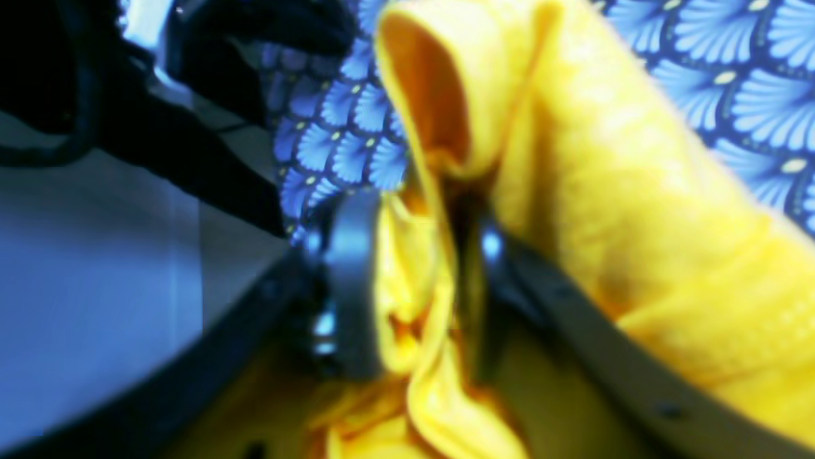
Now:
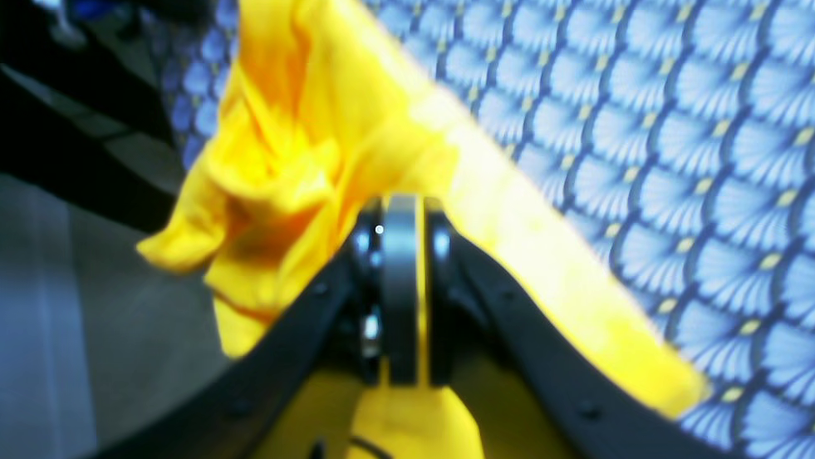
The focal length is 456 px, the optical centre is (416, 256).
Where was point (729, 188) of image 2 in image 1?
out of view
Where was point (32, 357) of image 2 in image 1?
[159, 326]
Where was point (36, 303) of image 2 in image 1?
[166, 276]
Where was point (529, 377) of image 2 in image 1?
on the gripper
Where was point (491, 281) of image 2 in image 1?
on the gripper
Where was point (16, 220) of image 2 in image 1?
[154, 199]
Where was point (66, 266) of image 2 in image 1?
[193, 243]
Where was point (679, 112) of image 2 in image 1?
out of view
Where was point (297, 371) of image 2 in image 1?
on the gripper
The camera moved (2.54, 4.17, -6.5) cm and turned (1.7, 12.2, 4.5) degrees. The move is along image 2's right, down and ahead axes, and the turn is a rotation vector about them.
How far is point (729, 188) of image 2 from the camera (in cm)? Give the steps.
Match in image 1: out of view, so can't triangulate
Estimated depth ~ 18.5 cm
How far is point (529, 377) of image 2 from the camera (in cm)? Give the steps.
Match in image 1: it moves with the camera, so can't triangulate
Estimated depth ~ 6.4 cm
